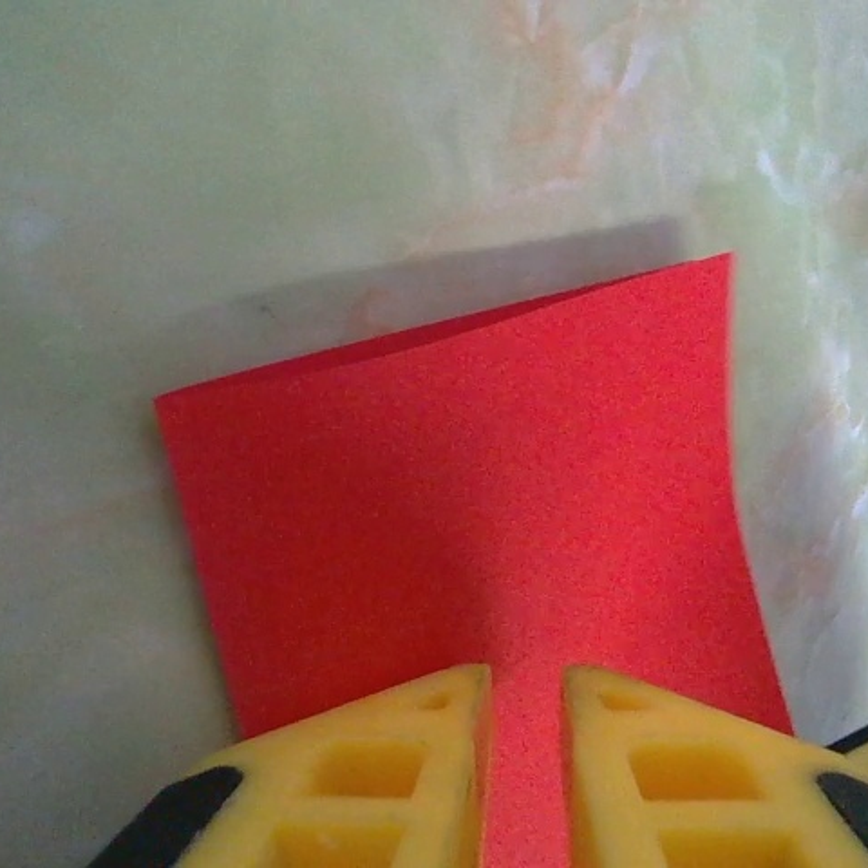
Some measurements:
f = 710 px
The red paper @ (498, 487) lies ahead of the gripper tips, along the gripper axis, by 1.1 cm.
